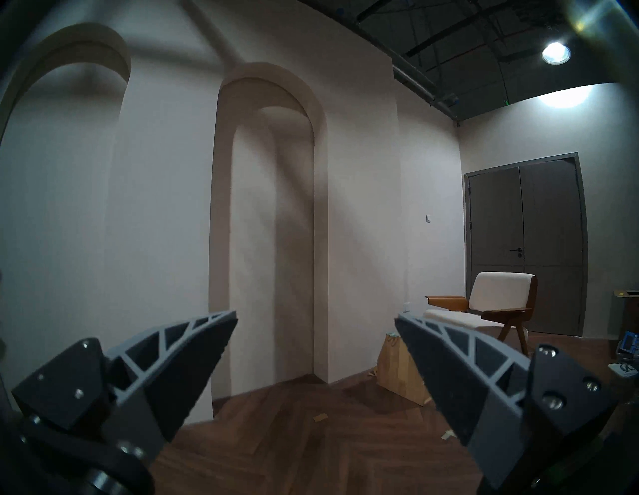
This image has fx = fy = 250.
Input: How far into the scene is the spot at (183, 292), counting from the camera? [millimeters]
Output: 1177 millimeters.
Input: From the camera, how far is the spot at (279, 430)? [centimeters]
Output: 114.6 centimeters.
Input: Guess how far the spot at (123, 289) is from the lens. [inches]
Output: 40.2 inches.
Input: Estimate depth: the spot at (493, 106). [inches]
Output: 126.9 inches.
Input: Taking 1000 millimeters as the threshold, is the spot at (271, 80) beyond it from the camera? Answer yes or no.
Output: Yes.
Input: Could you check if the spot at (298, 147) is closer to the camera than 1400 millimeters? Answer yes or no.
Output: No.
